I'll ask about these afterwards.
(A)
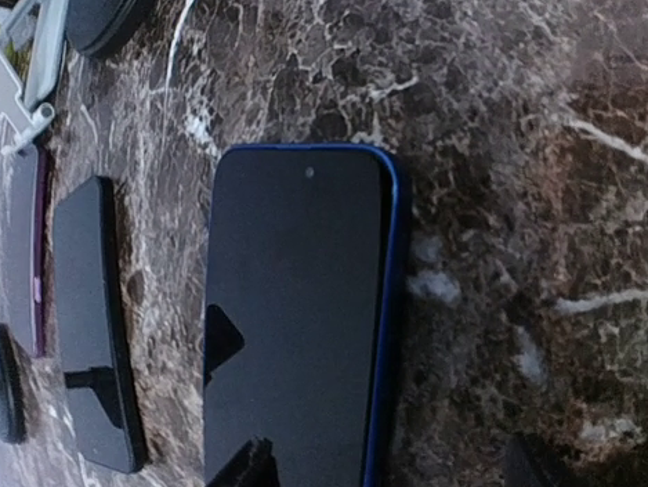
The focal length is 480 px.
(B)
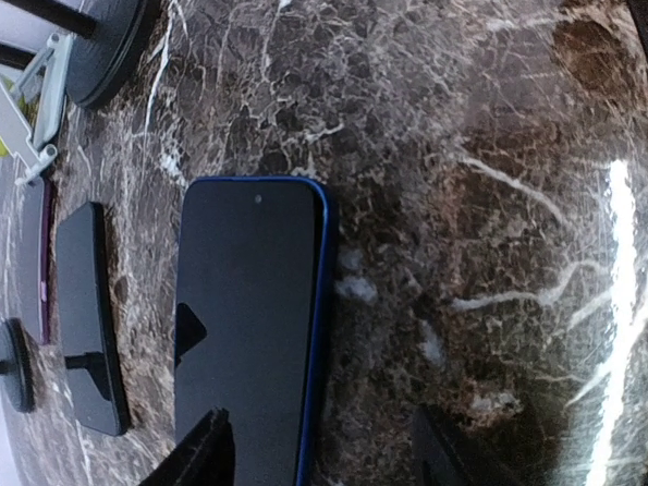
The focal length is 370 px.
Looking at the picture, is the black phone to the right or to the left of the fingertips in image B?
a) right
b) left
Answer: b)
